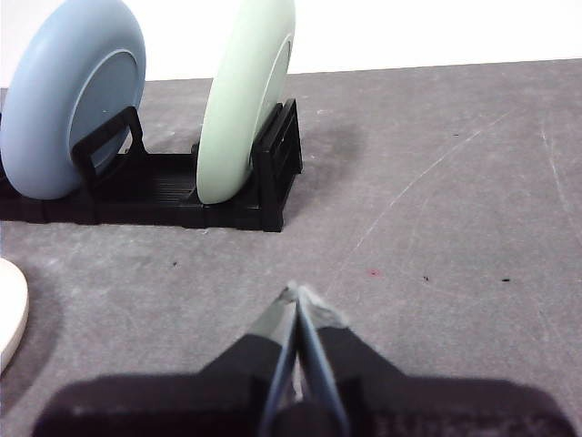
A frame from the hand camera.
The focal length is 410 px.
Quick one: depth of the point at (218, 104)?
About 266mm.

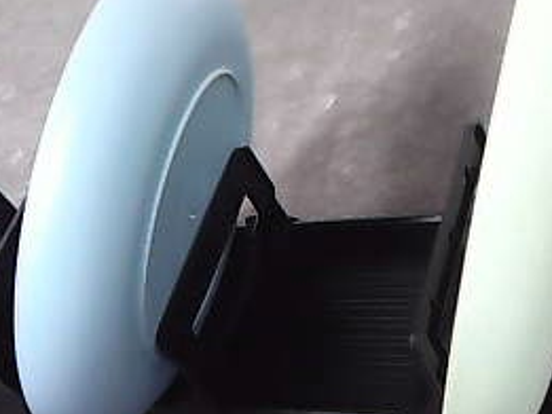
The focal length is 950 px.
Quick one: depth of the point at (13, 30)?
About 801mm.

